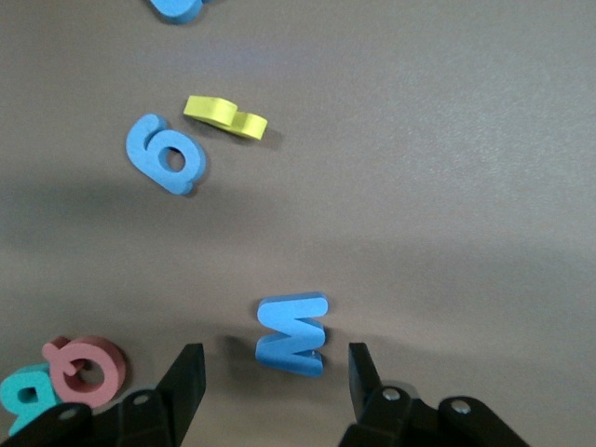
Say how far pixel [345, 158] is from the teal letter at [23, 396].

Approx. 186 mm.

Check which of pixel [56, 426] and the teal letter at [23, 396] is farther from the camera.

The teal letter at [23, 396].

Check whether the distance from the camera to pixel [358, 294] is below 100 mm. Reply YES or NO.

NO.

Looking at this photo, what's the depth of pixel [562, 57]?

Approx. 156 mm.

